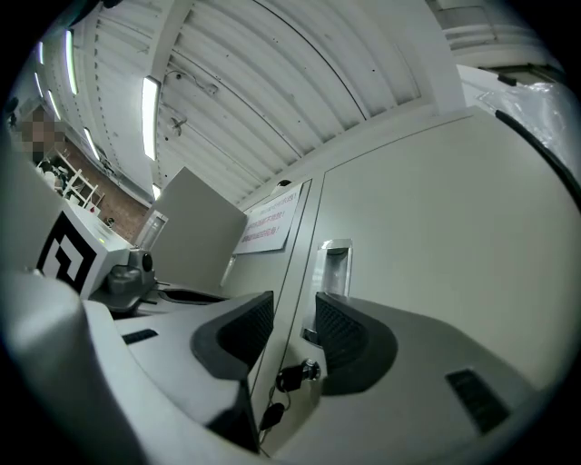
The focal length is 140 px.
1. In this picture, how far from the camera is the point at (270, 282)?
Roughly 19.4 cm.
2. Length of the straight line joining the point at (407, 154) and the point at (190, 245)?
It comes to 47.4 cm.
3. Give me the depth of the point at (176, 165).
Maybe 187.0 cm.
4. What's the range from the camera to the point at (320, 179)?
That's 24.5 cm.
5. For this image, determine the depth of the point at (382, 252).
Around 11.0 cm.
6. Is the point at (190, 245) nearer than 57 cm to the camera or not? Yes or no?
Yes.
